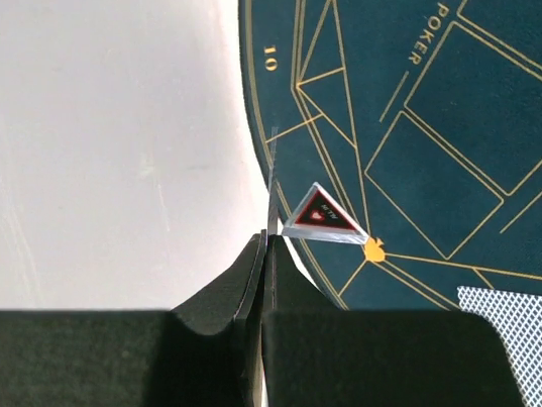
### Tell me the distance from the viewpoint to the spot at (x=529, y=86). A rough figure will do.
Roughly 20cm.

### Tell me the distance from the viewpoint to the spot at (x=35, y=266). A rough figure will do.
Roughly 33cm.

### Tell me the distance from the viewpoint to the spot at (x=107, y=388). A rough figure will do.
Roughly 3cm.

